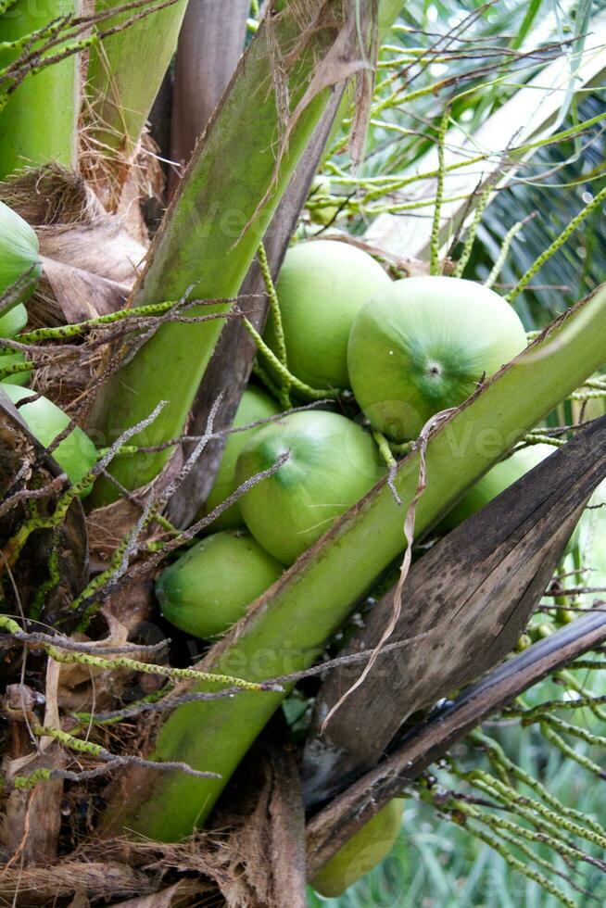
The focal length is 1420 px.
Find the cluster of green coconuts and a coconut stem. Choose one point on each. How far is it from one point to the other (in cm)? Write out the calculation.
Cluster of green coconuts: at (326, 446), depth ≈ 144.1 cm
Coconut stem: at (438, 194), depth ≈ 150.2 cm
Offset in the image plane ≈ 29.3 cm
Depth offset = 150.2 - 144.1 = 6.1 cm
Straight-line distance = sqrt(offset in the image plane^2 + depth offset^2) = sqrt(29.3^2 + 6.1^2) = 29.9 cm
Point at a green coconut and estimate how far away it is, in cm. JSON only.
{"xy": [427, 349], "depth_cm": 140.2}
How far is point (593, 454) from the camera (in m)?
1.372
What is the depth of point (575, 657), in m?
1.497
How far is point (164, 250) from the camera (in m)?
1.379
